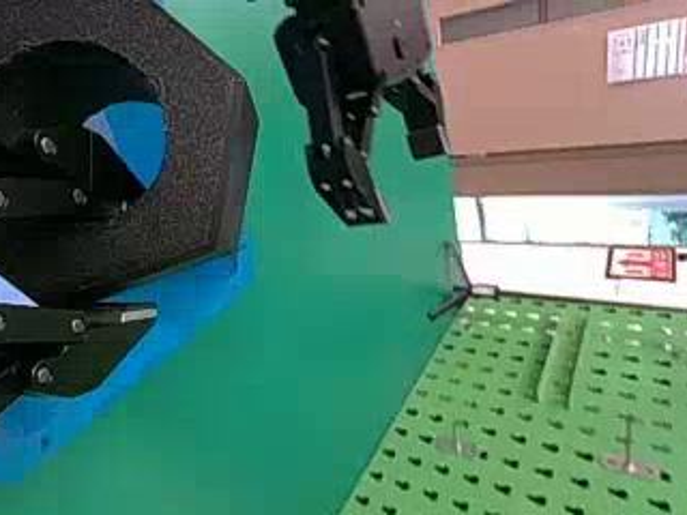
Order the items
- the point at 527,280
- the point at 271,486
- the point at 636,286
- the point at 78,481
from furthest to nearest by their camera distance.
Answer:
the point at 527,280, the point at 636,286, the point at 271,486, the point at 78,481

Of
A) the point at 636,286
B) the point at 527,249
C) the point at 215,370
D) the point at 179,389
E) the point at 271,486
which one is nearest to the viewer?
the point at 179,389

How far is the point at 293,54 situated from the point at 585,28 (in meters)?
2.204

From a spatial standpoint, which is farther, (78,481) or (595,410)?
(595,410)

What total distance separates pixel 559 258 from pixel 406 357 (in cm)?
77.0

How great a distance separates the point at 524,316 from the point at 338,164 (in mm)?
934

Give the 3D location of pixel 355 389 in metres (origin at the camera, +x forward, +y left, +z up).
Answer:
(0.758, -0.019, -0.217)

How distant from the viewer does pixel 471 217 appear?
369.9cm

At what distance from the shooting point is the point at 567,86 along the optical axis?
207.5 cm

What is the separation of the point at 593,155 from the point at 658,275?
3.546 ft

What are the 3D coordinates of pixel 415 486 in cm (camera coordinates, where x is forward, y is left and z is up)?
(74.0, -11.6, -36.9)

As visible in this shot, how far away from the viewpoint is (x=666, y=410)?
29.56 inches

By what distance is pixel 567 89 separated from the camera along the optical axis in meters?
2.079

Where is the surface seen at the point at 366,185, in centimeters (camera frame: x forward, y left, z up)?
(23.9, -1.2, 3.7)

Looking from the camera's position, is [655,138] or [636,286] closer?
[636,286]

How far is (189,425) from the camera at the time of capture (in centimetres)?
48.7

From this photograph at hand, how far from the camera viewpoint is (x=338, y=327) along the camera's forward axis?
0.706 metres

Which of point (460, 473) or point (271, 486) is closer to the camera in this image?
point (271, 486)

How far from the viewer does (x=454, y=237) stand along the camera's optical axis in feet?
3.583

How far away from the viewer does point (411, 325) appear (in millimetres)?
917

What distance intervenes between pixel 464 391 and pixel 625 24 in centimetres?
184.3

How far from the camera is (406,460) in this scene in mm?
787

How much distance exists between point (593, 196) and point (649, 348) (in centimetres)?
152.8
